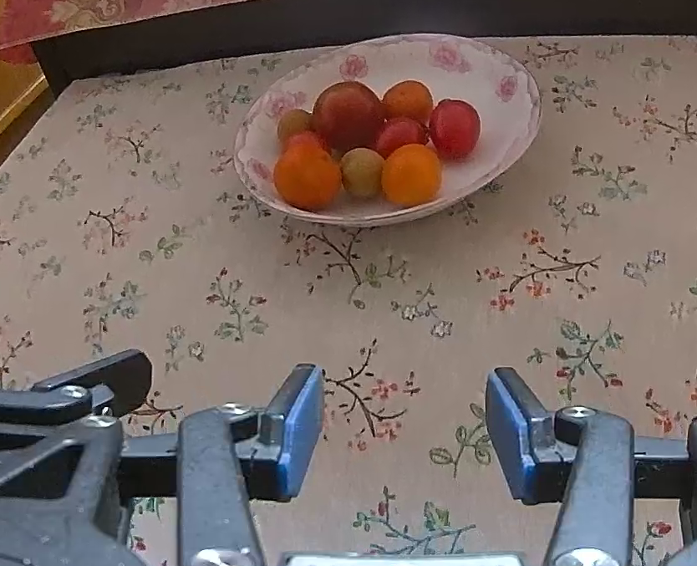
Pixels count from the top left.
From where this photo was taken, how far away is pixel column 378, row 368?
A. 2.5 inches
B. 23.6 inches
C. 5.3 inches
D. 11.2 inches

D

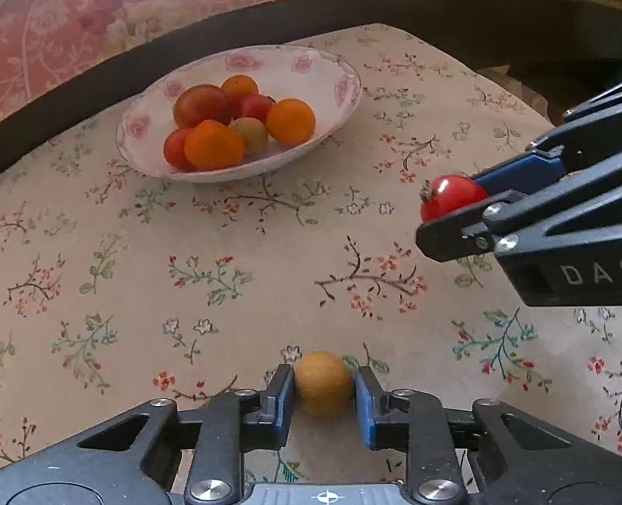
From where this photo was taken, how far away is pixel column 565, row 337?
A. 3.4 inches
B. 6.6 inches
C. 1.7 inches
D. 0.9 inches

B

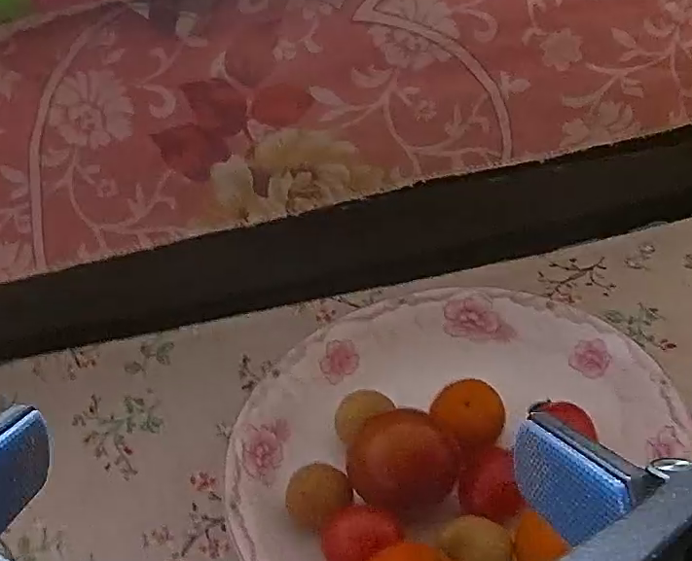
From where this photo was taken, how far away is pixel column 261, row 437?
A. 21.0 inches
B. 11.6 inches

B

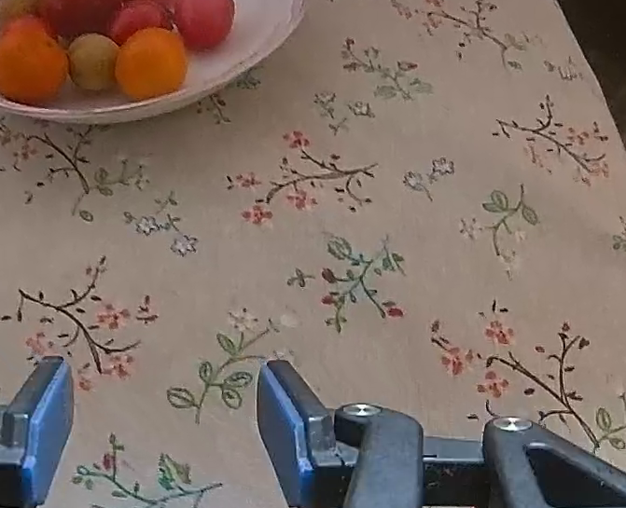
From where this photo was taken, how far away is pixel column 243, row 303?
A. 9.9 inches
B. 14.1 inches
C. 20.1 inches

A

